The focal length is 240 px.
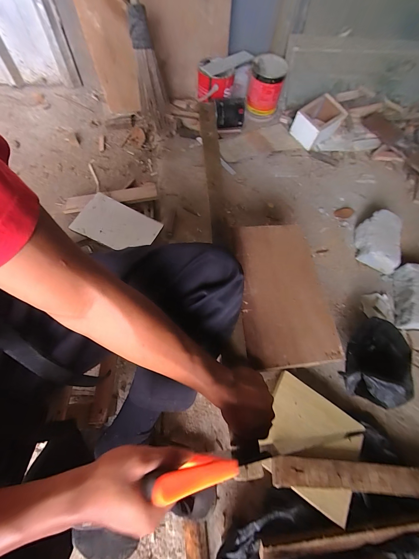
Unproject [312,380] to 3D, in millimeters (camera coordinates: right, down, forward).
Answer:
(272, 269, 632)

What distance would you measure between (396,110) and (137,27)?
1.197 metres

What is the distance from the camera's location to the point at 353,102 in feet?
3.697

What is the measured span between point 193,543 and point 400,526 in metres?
0.423

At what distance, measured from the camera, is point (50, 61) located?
3.404 feet

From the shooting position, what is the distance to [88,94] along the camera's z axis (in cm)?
110.4

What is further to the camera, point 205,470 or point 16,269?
point 205,470

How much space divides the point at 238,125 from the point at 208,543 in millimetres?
1323

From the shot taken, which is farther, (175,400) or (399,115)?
(399,115)

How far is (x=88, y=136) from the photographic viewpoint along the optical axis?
101.6 cm

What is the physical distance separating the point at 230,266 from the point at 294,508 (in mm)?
529

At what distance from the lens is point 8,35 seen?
0.962 m

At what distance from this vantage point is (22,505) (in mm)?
226

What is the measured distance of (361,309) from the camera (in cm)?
74.0

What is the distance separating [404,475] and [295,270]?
51.6cm

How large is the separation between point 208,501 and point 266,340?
354 millimetres

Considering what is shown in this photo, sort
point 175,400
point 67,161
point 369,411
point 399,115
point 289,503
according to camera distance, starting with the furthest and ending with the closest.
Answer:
point 399,115 > point 67,161 > point 369,411 > point 289,503 > point 175,400

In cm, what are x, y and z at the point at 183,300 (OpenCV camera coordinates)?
(-3.8, 3.2, 35.1)

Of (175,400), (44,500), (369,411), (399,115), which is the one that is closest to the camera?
(44,500)

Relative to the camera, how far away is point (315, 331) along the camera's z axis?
477 mm

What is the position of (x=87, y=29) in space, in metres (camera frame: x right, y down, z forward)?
(-0.436, -0.891, 0.851)

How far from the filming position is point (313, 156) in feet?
3.328

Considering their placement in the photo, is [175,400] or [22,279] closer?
[22,279]
